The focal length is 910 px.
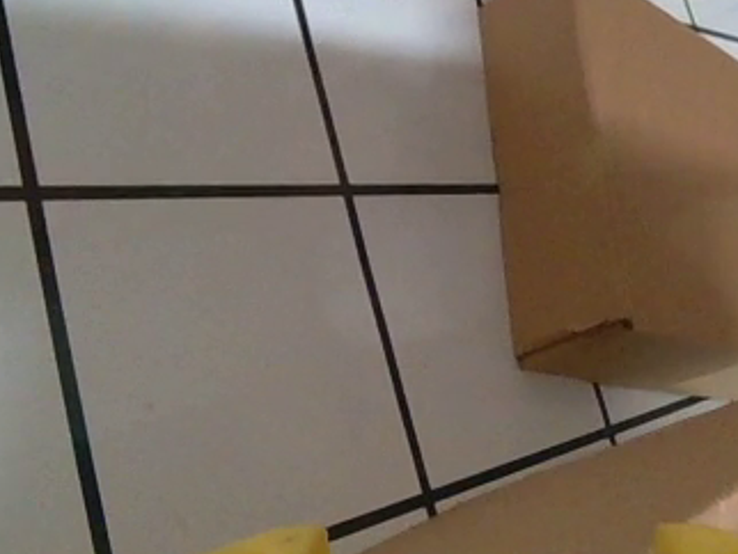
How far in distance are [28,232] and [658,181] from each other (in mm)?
214

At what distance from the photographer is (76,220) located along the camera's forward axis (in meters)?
0.234

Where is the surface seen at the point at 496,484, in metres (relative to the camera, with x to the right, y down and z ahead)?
(0.042, 0.068, 0.297)

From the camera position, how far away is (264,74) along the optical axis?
0.288 m

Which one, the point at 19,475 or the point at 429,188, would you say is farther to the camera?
the point at 429,188

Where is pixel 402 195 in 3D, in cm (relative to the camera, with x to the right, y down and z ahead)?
(1.2, -2.8, 31.0)

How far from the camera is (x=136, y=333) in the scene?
0.236 meters

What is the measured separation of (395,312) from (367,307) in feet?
0.038

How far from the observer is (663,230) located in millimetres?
317

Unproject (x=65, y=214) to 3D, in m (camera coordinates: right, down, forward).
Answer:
(-0.074, -0.016, 0.233)

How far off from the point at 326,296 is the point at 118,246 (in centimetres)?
6.5

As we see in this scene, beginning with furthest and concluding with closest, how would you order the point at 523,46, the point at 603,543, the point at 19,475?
the point at 523,46 → the point at 19,475 → the point at 603,543

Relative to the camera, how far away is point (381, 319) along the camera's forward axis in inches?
11.33

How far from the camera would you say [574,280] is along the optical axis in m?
0.305

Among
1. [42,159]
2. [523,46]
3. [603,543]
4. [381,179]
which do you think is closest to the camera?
[603,543]

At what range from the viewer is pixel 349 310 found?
28.1 cm

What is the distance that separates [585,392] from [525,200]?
77 millimetres

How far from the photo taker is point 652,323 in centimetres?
29.4

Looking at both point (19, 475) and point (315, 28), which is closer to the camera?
point (19, 475)

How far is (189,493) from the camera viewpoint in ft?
0.760

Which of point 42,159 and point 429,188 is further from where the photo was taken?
point 429,188

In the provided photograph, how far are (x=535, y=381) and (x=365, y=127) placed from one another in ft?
0.357

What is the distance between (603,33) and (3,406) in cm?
24.3
